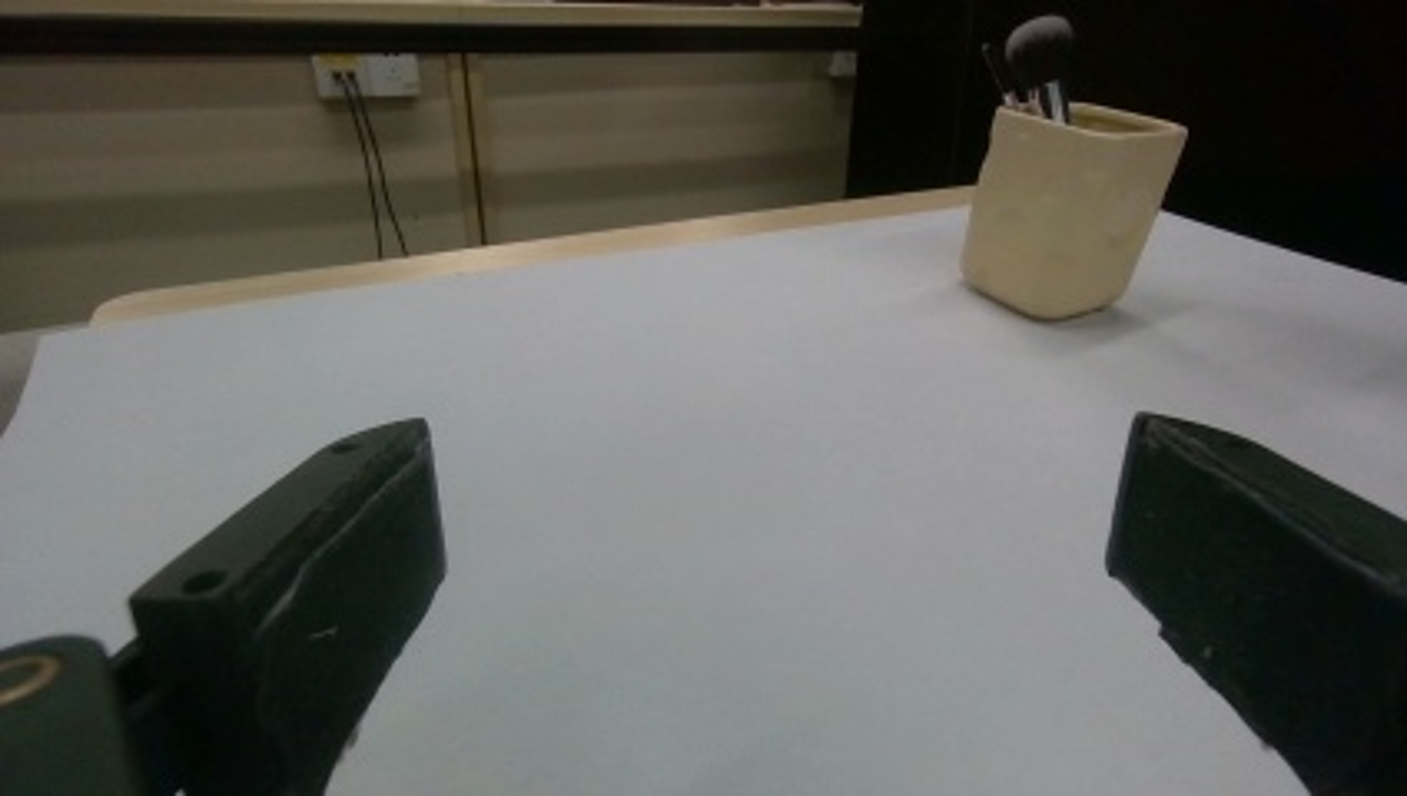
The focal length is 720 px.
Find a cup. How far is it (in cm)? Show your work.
Pixel: (1073, 180)
Endpoints: (976, 185), (1145, 232)
Span in the image = sqrt((1145 - 976)^2 + (232 - 185)^2) = 175 px
Actual span ≈ 9.6 cm
Distance from the camera = focal length * actual span / span in the image = 720 * 9.6 / 175 = 39.5 cm
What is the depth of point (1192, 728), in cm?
20.0
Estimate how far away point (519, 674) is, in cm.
20.3
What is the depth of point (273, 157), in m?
1.256
